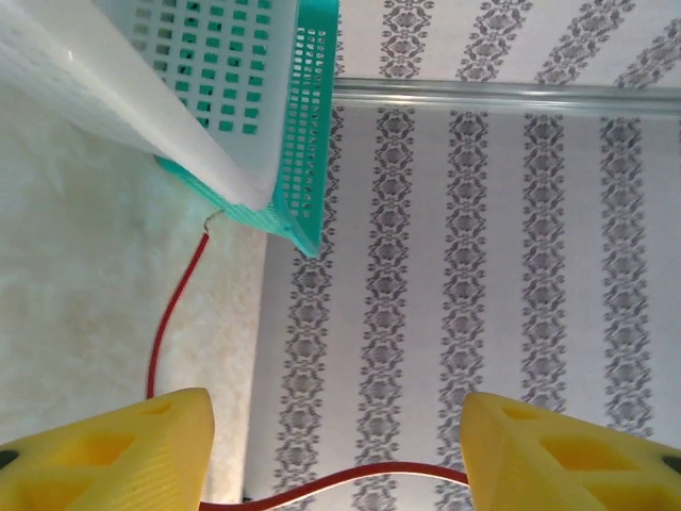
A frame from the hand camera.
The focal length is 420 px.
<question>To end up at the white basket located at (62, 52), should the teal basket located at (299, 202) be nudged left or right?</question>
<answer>left</answer>
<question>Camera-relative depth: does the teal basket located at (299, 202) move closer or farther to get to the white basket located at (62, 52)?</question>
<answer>closer</answer>
